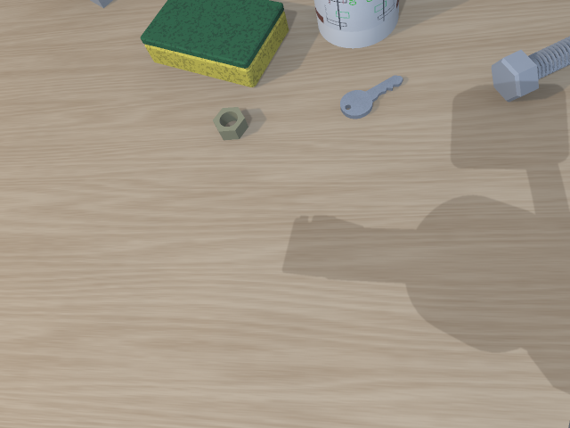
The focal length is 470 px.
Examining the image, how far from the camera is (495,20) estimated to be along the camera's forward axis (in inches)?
12.72

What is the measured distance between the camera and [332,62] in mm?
333

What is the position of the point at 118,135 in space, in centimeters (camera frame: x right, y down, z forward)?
(-12.0, -5.6, 34.0)

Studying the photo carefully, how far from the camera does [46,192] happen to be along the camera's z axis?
0.329m

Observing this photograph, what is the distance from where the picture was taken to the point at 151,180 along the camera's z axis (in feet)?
1.038

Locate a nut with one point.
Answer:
[227,118]

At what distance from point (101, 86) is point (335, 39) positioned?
18.2 cm

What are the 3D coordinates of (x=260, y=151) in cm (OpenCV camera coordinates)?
(-1.6, -4.1, 31.1)

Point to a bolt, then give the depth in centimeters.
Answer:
(527,69), 27.1 centimeters

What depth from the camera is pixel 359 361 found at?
0.790 ft

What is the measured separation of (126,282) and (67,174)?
0.101 m

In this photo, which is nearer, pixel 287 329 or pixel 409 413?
pixel 409 413

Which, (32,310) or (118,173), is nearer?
(32,310)

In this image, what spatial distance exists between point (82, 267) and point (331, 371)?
0.166m

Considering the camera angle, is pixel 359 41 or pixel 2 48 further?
pixel 2 48

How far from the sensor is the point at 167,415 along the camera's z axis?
9.70 inches

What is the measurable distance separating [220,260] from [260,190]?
5.1 centimetres

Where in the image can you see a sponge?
(217, 37)

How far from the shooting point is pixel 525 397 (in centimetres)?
22.0

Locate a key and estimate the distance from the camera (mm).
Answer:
(366,99), 309 mm

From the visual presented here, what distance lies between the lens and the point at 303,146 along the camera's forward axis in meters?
0.306
